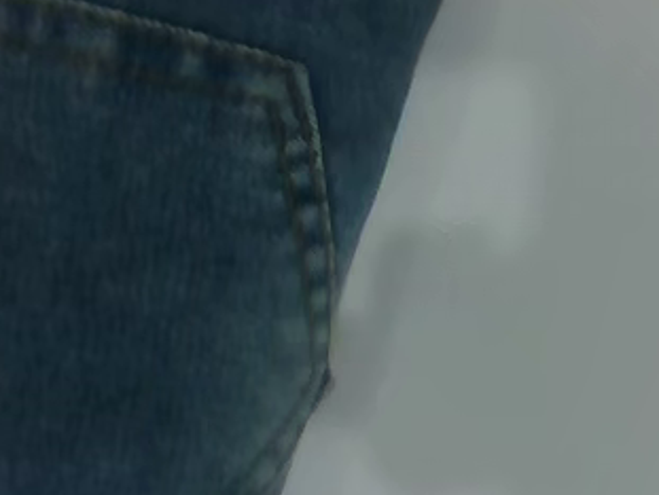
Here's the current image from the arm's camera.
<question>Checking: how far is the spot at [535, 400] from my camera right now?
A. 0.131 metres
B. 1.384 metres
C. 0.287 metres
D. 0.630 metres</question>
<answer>C. 0.287 metres</answer>
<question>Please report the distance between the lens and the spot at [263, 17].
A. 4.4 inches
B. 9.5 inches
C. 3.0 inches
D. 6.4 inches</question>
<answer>B. 9.5 inches</answer>
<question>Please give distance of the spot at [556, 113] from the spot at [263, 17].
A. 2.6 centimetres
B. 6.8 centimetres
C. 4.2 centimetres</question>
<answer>B. 6.8 centimetres</answer>
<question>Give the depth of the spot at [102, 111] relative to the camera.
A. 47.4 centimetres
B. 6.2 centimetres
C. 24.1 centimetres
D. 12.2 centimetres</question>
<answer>C. 24.1 centimetres</answer>
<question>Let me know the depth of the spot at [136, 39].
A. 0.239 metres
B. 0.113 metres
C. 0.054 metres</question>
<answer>A. 0.239 metres</answer>
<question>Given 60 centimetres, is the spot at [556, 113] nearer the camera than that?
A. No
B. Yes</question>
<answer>B. Yes</answer>
